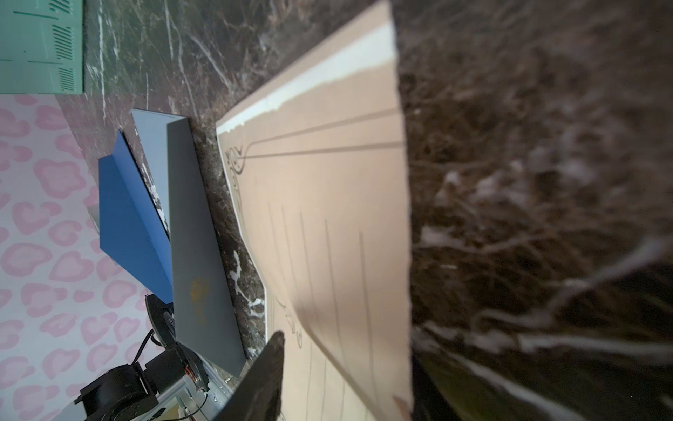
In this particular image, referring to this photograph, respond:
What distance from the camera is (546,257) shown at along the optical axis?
55mm

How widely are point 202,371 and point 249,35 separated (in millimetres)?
533

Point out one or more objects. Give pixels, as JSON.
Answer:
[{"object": "paper", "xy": [328, 182]}]

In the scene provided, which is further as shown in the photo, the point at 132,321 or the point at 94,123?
the point at 132,321

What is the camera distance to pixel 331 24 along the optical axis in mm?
69

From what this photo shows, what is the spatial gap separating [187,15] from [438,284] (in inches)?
6.08

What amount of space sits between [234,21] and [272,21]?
0.077 feet

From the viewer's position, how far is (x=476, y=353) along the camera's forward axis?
74mm

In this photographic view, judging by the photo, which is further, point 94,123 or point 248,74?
point 94,123

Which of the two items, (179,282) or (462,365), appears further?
(179,282)

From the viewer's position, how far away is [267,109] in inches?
3.81

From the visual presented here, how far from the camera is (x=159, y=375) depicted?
44.9cm

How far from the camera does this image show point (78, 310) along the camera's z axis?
0.61 m

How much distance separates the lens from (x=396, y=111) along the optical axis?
65 mm

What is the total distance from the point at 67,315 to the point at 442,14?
3.045ft

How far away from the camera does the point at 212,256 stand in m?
0.18

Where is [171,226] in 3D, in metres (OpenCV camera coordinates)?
(-0.102, 0.009, 0.147)

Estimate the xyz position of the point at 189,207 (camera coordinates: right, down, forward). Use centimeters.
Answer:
(-9.7, -0.3, 15.7)
